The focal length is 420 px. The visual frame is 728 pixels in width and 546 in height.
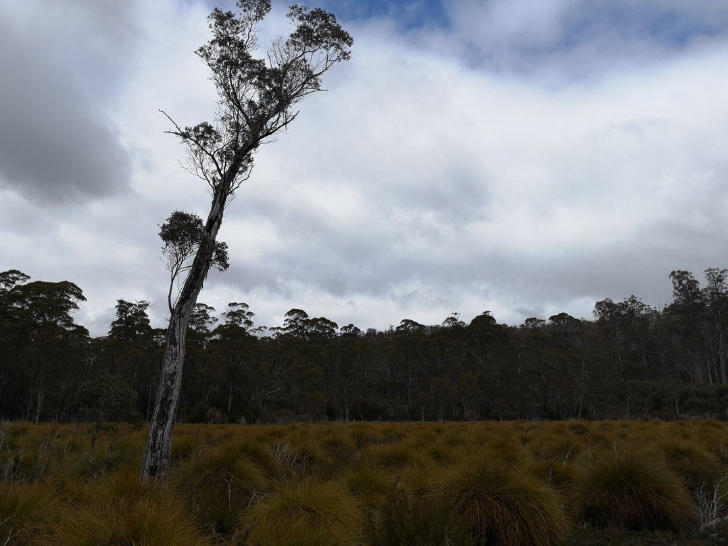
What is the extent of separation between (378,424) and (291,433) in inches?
271

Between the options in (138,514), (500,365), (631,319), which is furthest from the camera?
(631,319)

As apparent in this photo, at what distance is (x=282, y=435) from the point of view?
11999 millimetres

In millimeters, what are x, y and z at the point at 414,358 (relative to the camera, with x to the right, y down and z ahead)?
(5839, 9885, 48273)

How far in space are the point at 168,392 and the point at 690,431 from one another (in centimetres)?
1445

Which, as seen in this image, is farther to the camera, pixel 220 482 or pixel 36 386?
pixel 36 386

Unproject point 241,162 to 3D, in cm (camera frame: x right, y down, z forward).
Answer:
(-333, -300, 1138)

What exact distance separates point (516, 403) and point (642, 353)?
92.7 feet

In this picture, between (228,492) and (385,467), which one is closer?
(228,492)

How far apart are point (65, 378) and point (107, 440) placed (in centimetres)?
3049

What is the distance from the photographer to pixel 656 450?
8.17 metres

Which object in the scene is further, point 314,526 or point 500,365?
point 500,365

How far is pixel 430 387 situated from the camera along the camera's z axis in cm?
4430

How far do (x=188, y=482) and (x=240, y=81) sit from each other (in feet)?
33.8

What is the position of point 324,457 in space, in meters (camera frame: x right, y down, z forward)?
(-0.87, 4.05, 9.15)

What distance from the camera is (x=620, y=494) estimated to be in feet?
19.1

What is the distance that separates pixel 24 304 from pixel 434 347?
3885 centimetres

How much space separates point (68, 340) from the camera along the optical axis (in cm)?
3314

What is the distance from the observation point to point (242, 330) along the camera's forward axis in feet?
123

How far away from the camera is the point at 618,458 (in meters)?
6.23

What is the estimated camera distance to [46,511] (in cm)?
495

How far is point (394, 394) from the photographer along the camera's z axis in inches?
1882

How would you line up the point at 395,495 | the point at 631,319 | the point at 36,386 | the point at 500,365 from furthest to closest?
the point at 631,319 → the point at 500,365 → the point at 36,386 → the point at 395,495
